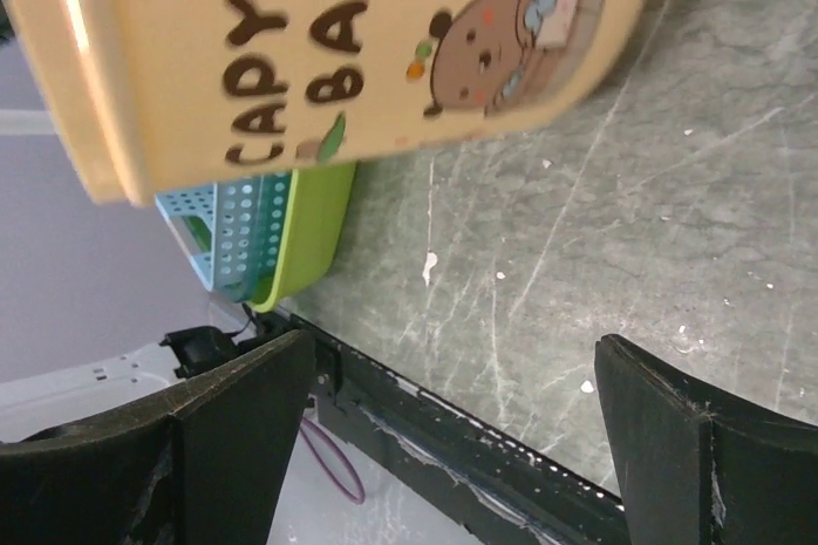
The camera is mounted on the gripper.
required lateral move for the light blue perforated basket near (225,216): left
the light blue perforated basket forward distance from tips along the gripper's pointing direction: 25.5 cm
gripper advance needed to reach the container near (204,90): 6.6 cm
